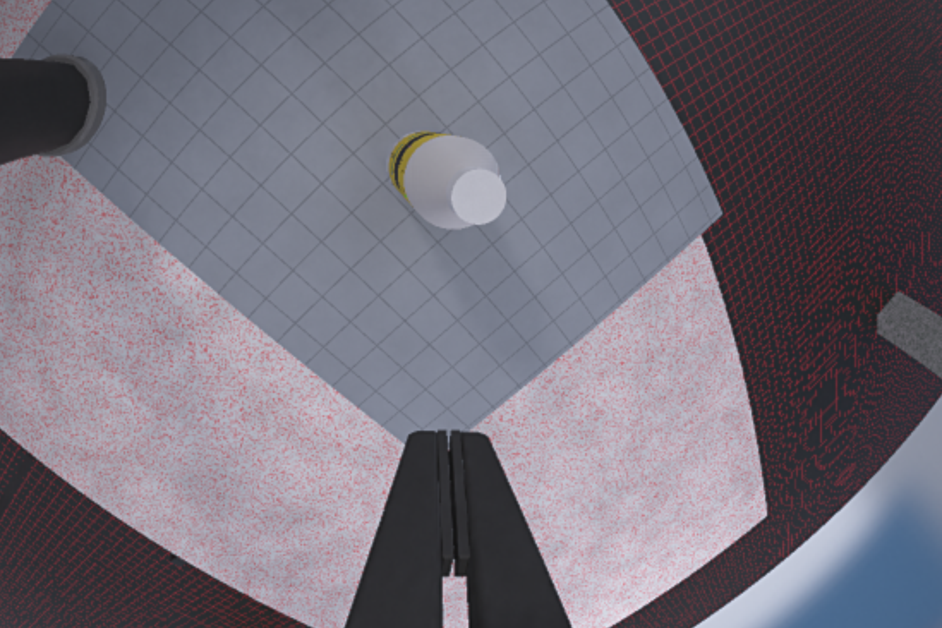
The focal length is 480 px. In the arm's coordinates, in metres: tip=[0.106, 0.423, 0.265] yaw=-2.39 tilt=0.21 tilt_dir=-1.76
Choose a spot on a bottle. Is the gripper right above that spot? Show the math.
Bottle: pixel (436, 175)
Where the gripper would land: (361, 202)
Gap right in the image: about 0.034 m
Gap up in the image: about 0.039 m
Image right, in the arm's axes = (cos(yaw), sin(yaw)) = (cos(-2.39), sin(-2.39)) = (-0.731, -0.683)
Image up, in the arm's axes = (-sin(yaw), cos(yaw)) = (0.683, -0.731)
Move = gap right * image right + gap up * image up = 0.034 * (-0.731, -0.683) + 0.039 * (0.683, -0.731) = (0.002, -0.052) m
Goal = tip + move = (0.106, 0.423) + (0.002, -0.052) = (0.108, 0.371) m
Distance to move = sqrt(0.002^2 + (-0.052)^2) = 0.052 m
Lined up (within 0.02 m)? 0.052 >= 0.02, so no
